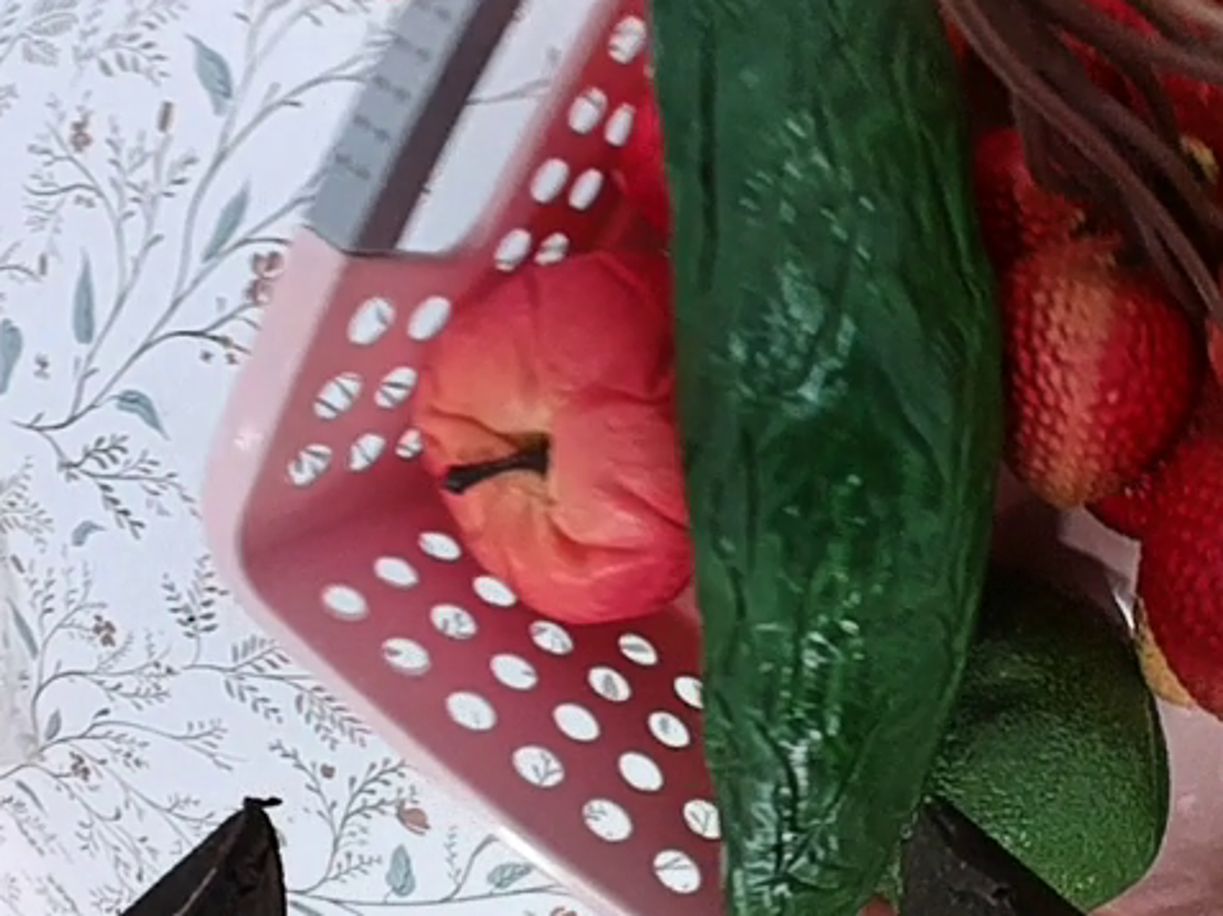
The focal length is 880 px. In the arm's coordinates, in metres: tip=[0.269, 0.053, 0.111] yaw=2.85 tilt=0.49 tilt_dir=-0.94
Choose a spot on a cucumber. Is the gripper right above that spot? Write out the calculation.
Cucumber: pixel (837, 311)
Where the gripper would land: (769, 572)
Offset right in the image ≈ 0.023 m
Offset up in the image ≈ 0.062 m
Image right, in the arm's axes = (cos(yaw), sin(yaw)) = (cos(2.85), sin(2.85)) = (-0.958, 0.287)
Image up, in the arm's axes = (-sin(yaw), cos(yaw)) = (-0.287, -0.958)
Move = offset right × image right + offset up × image up = 0.023 × (-0.958, 0.287) + 0.062 × (-0.287, -0.958) = (-0.040, -0.053) m
Goal = tip + move = (0.269, 0.053) + (-0.040, -0.053) = (0.229, 0.000) m
Length of the move = √((-0.040)² + (-0.053)²) = 0.066 m
Lined up (within 0.02 m)? 0.066 ≥ 0.02, so no
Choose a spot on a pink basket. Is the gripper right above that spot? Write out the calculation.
Pink basket: pixel (562, 732)
Where the gripper would land: (769, 572)
Offset right in the image ≈ -0.024 m
Offset up in the image ≈ -0.013 m
Image right, in the arm's axes = (cos(yaw), sin(yaw)) = (cos(2.85), sin(2.85)) = (-0.958, 0.287)
Image up, in the arm's axes = (-sin(yaw), cos(yaw)) = (-0.287, -0.958)
Move = offset right × image right + offset up × image up = -0.024 × (-0.958, 0.287) + (-0.013) × (-0.287, -0.958) = (0.027, 0.006) m
Goal = tip + move = (0.269, 0.053) + (0.027, 0.006) = (0.296, 0.059) m
Length of the move = √(0.027² + 0.006²) = 0.028 m
Lined up (within 0.02 m)? 0.028 ≥ 0.02, so no
